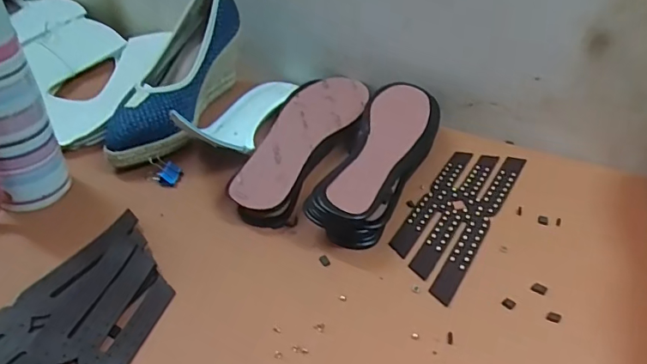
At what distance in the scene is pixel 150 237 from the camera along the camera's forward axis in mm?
416

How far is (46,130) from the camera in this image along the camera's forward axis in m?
0.423

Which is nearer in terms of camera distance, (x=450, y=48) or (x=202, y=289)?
(x=202, y=289)

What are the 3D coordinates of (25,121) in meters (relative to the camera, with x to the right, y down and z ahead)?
(-0.236, -0.048, 0.394)

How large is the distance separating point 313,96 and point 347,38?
79 mm

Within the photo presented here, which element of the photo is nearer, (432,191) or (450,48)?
(432,191)

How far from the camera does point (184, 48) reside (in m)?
0.550

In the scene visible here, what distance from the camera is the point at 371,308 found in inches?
15.25

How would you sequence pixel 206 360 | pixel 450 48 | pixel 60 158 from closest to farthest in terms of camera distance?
pixel 206 360 → pixel 60 158 → pixel 450 48

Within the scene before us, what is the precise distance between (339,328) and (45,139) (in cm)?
29.2

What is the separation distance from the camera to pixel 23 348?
1.113 ft

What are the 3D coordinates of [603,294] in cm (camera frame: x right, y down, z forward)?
(22.9, 9.2, 40.8)

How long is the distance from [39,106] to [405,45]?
0.368m

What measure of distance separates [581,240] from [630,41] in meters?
0.191

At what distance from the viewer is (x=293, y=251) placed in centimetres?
42.7

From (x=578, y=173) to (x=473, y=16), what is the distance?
0.211 metres

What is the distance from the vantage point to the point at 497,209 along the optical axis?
0.473 metres

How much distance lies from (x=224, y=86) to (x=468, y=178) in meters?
0.302

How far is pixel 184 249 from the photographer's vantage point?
0.410 metres

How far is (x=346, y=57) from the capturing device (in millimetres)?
585

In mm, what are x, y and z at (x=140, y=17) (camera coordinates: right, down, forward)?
(-238, -213, 646)

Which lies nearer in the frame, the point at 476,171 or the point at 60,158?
the point at 60,158

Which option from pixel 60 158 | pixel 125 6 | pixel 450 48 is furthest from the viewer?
pixel 125 6
